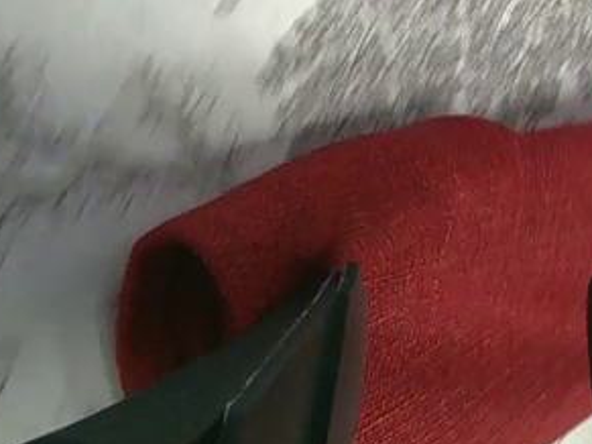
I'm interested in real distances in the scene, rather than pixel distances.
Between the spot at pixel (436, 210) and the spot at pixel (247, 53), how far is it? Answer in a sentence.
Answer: The direct distance between the spot at pixel (247, 53) and the spot at pixel (436, 210) works out to 2 in.
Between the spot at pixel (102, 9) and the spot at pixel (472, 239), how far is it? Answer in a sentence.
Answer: The direct distance between the spot at pixel (472, 239) and the spot at pixel (102, 9) works out to 3 in.
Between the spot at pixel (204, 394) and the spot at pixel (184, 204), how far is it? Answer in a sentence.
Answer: The direct distance between the spot at pixel (184, 204) and the spot at pixel (204, 394) works out to 2 in.
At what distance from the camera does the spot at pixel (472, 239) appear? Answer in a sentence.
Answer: The estimated depth of the spot at pixel (472, 239) from the camera is 7 in.
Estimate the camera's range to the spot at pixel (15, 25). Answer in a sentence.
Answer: The z-distance from the camera to the spot at pixel (15, 25) is 5 in.
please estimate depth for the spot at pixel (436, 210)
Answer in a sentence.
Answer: The camera sees the spot at pixel (436, 210) at a depth of 6 in.
